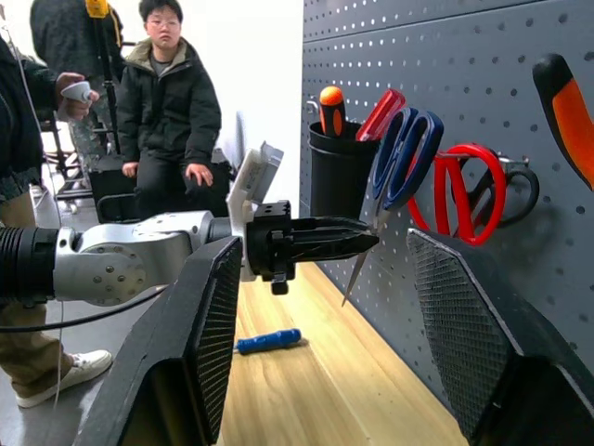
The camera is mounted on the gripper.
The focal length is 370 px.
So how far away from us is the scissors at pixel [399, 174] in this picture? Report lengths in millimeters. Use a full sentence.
The depth of the scissors at pixel [399, 174] is 259 mm.
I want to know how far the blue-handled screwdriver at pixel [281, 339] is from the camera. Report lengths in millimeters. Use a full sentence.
Measured from the camera, the blue-handled screwdriver at pixel [281, 339] is 494 mm away.
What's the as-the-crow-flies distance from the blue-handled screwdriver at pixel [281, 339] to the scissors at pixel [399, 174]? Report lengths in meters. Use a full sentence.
The scissors at pixel [399, 174] lies at a distance from the blue-handled screwdriver at pixel [281, 339] of about 0.317 m.
